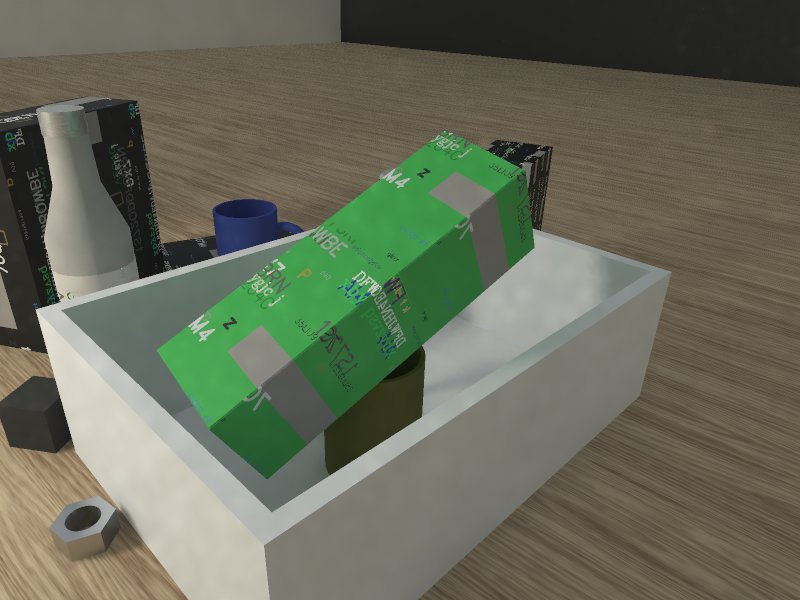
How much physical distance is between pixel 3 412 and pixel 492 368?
39.2 cm

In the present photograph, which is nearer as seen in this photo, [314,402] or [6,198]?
[314,402]

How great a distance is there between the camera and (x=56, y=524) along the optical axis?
0.363 m

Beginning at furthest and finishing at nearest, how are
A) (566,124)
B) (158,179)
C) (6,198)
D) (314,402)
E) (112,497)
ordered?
(566,124)
(158,179)
(6,198)
(112,497)
(314,402)

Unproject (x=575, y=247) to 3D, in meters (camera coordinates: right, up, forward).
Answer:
(0.151, 0.045, 0.515)

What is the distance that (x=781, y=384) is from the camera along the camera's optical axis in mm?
550

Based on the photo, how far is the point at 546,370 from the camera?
36.4cm

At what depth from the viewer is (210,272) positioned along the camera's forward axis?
0.461 metres

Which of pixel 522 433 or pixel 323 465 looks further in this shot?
pixel 323 465

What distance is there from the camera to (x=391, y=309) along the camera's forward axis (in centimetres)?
33.4

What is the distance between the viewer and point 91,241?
440 millimetres

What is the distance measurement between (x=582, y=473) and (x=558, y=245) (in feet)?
0.641

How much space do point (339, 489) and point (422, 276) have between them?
0.129 m

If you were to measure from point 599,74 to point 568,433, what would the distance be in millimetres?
2766

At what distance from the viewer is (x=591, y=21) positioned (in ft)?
10.016

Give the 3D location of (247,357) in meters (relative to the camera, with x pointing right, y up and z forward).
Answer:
(-0.080, -0.030, 0.313)

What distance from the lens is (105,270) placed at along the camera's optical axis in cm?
45.2
